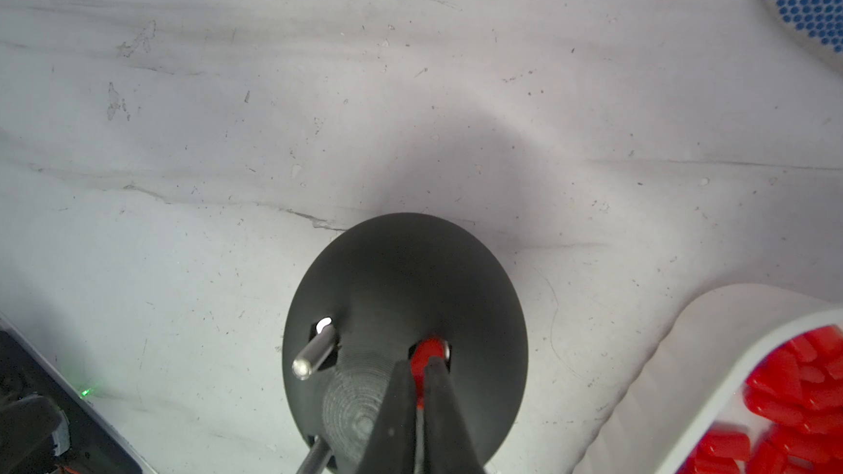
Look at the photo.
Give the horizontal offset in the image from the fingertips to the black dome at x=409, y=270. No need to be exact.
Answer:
3mm left to line up with the black dome at x=409, y=270.
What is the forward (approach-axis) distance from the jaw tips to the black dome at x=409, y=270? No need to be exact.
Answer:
Still 38mm.
